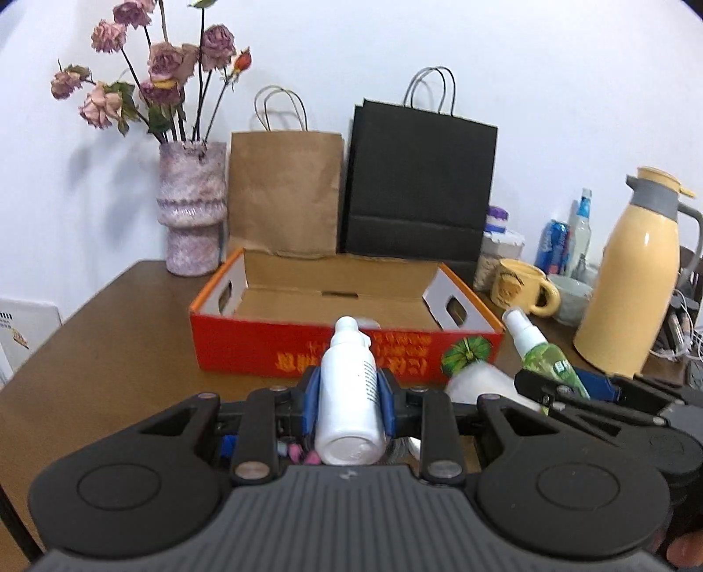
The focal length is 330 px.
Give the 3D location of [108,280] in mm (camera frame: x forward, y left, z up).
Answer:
(646, 593, 33)

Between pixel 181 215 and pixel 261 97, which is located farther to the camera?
pixel 261 97

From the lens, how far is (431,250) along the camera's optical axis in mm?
580

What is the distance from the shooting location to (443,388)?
0.343 metres

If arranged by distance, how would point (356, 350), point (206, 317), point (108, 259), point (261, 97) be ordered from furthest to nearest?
point (108, 259) → point (261, 97) → point (206, 317) → point (356, 350)

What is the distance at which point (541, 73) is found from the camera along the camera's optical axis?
0.552 meters

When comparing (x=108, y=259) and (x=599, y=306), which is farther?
(x=108, y=259)

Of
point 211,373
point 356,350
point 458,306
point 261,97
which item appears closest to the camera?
point 356,350

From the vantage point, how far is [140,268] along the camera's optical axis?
0.561m

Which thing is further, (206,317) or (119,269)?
(119,269)

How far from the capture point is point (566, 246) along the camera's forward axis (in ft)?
2.211

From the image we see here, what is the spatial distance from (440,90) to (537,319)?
0.496 meters

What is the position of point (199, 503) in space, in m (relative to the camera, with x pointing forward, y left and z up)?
(0.046, 0.027, -0.038)

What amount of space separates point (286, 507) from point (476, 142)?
0.603 m

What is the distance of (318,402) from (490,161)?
0.555 meters

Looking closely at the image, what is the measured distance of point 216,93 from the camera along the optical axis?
20.60 inches

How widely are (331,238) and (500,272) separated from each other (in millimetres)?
325

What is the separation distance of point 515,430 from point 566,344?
49.8 cm

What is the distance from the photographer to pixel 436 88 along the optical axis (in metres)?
0.564

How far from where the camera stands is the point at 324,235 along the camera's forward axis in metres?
0.590

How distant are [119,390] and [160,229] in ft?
1.508

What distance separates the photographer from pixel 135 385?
0.920 ft

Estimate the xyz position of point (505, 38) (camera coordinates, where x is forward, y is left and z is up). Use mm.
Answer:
(515, -355, 581)
